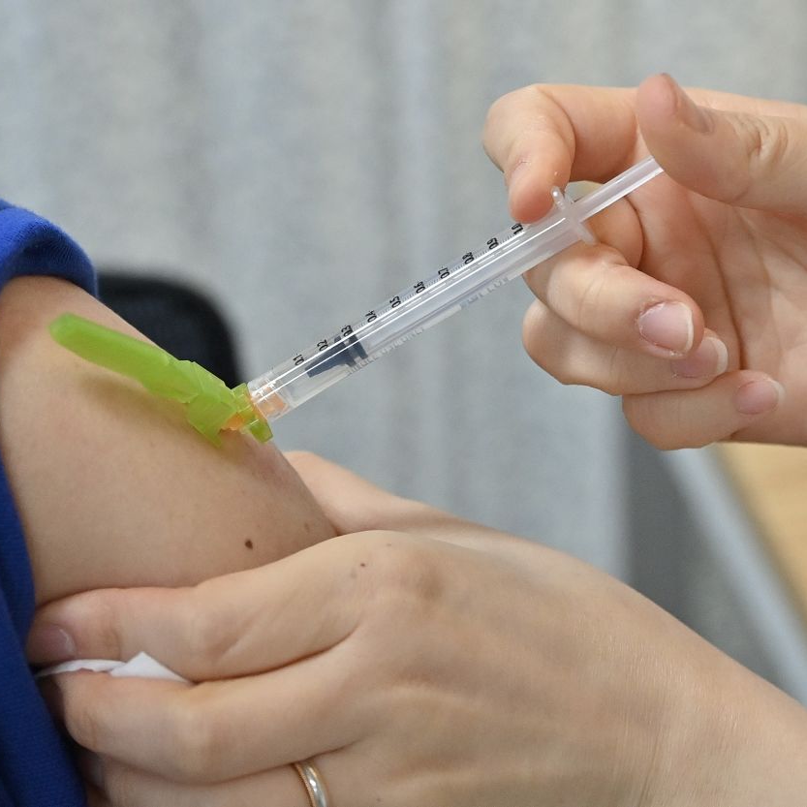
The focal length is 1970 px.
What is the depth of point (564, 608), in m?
0.422
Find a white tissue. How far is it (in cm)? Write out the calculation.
Pixel: (118, 668)
Edge pixels: (40, 669), (192, 683)
Size in pixels = sqrt((192 - 40)^2 + (683 - 669)^2) = 153 px
Actual size ≈ 3.0 cm
Depth = focal length * actual size / size in pixels = 1970 * 3.0 / 153 = 38.6 cm
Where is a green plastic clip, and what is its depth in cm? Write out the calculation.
Pixel: (166, 377)
Edge pixels: (53, 320), (268, 432)
Size in pixels = sqrt((268 - 53)^2 + (432 - 320)^2) = 242 px
Actual size ≈ 4.9 cm
Depth = focal length * actual size / size in pixels = 1970 * 4.9 / 242 = 39.9 cm
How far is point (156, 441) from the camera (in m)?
0.401
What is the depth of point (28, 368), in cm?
39.2
